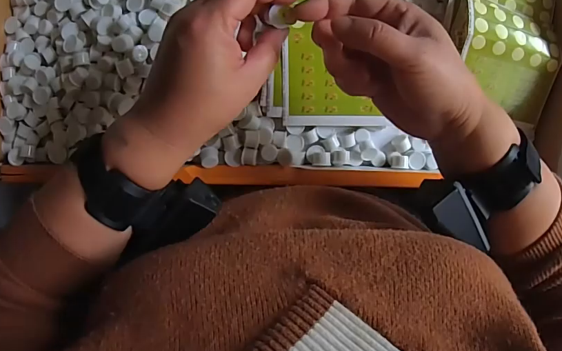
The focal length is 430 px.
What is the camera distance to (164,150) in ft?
0.812

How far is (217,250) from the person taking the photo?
24.1cm

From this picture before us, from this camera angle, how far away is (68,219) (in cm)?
24.6

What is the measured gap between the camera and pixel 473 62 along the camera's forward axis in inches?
13.88

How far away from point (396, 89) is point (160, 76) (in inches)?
5.73

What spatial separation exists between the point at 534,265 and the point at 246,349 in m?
0.224

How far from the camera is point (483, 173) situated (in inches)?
10.58

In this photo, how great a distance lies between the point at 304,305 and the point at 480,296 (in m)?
0.102

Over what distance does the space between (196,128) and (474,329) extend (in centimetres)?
19.4

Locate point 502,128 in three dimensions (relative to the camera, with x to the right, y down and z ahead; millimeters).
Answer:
(149, -33, 257)

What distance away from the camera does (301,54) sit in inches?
14.22

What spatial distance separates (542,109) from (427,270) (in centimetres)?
27.7

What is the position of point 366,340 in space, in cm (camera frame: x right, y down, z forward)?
(4.2, 8.0, 19.3)

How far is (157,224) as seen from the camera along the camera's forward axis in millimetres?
282

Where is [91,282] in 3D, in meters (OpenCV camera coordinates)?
(-0.129, 0.073, 0.262)

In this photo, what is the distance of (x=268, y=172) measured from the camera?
374mm

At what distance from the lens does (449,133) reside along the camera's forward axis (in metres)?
0.263
